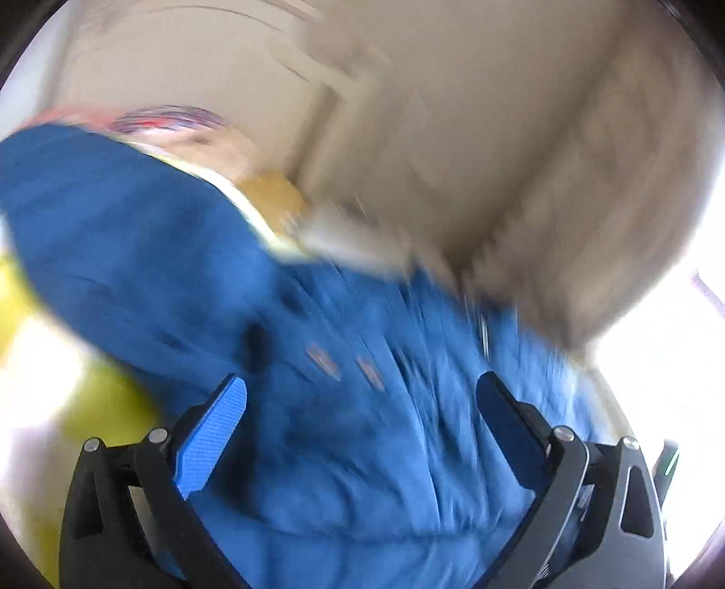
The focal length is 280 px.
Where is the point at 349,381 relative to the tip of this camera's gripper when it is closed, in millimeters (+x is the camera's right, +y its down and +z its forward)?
(-9, 23, 60)

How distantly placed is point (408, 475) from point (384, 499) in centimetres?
2.5

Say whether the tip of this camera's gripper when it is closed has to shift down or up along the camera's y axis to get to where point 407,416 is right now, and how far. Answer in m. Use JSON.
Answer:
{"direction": "down", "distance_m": 0.049}

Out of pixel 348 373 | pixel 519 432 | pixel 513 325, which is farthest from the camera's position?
pixel 513 325

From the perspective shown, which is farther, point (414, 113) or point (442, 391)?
point (414, 113)

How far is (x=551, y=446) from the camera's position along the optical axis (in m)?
0.063

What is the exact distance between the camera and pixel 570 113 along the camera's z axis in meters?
0.749

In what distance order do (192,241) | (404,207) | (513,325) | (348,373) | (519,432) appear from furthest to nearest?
(404,207) > (513,325) > (348,373) > (192,241) > (519,432)

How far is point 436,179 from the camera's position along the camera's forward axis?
3.186 ft

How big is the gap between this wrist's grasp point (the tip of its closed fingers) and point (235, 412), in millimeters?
62

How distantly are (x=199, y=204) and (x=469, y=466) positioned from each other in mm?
281

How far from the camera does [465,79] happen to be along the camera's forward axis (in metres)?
0.737

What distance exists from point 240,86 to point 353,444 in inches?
42.34

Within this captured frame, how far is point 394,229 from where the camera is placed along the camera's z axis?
1004 mm

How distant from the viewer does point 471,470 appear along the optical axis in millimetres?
171

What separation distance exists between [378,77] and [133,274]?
38.49 inches

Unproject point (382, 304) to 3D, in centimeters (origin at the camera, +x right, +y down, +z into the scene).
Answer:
(1.9, 0.6, 28.0)

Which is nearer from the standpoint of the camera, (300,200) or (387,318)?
(387,318)

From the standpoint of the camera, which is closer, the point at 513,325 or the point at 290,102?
the point at 513,325

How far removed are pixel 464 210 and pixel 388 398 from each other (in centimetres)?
103.1

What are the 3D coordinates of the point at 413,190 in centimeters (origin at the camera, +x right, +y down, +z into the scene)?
(19.0, -40.9, 99.6)

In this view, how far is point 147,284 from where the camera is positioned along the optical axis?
0.129m

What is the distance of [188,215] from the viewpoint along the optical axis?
166 millimetres

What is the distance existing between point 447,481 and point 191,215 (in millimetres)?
258

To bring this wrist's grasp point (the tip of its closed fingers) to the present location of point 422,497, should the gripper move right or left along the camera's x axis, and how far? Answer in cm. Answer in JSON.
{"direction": "right", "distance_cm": 3.7}

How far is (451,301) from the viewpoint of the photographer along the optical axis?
0.352 m

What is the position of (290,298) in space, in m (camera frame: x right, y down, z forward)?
(-0.058, 0.000, 0.220)
